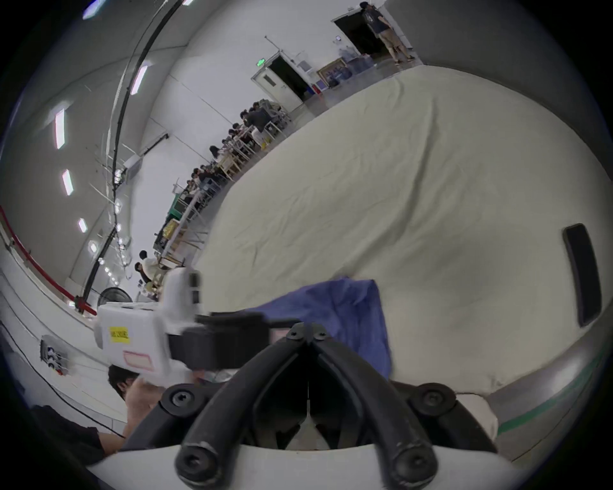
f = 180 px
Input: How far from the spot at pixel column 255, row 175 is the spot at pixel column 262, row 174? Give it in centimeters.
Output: 13.8 cm.
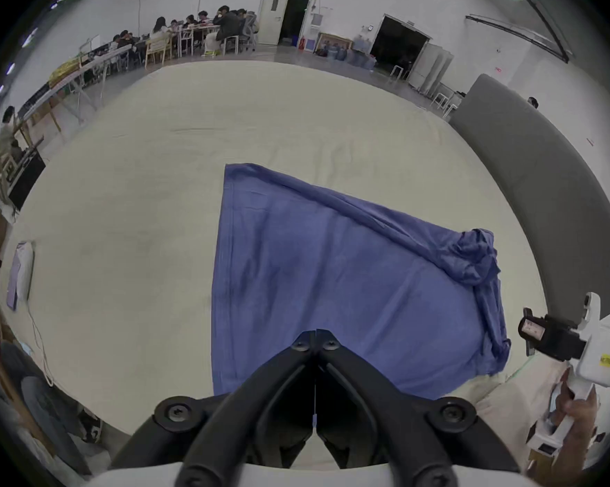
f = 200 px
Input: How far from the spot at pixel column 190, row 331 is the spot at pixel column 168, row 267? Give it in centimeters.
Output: 8.6 cm.
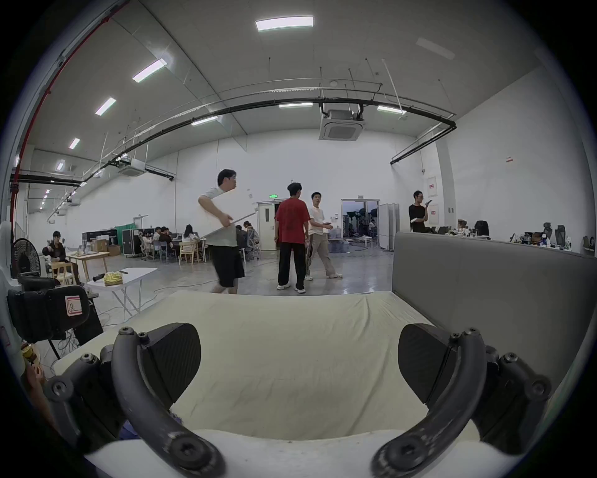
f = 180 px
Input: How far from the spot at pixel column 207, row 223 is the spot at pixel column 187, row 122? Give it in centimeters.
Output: 354.2 cm.
